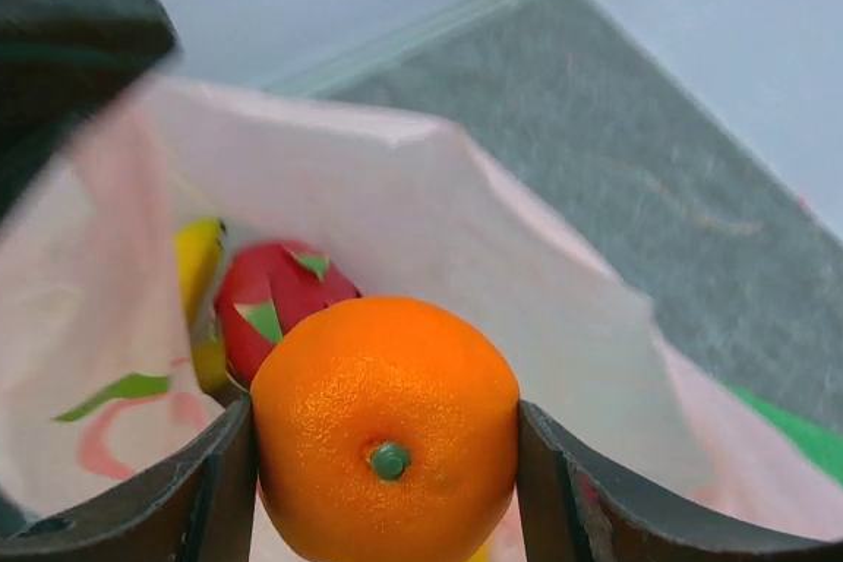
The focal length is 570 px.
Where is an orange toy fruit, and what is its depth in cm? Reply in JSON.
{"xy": [385, 429], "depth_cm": 11.7}
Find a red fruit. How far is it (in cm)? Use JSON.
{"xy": [277, 297], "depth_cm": 33.5}
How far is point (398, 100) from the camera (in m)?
0.543
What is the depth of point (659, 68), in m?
0.601
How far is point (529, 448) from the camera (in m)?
0.124
